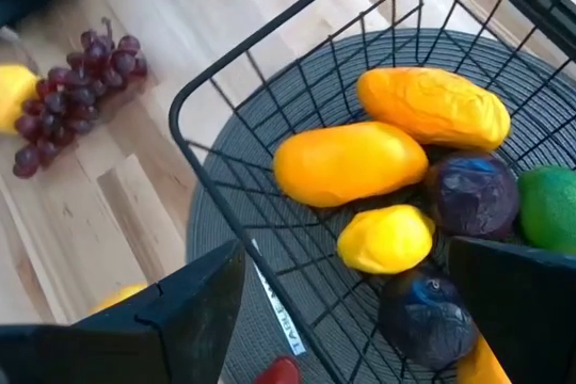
(1) To move the lemon at 4,85 farther from the middle of the picture, which way would it have to go, right or left?
Solution: Left.
(2) With x increasing rightward, is the step dx from the lemon at 4,85 to the image centre positive?
Solution: Yes.
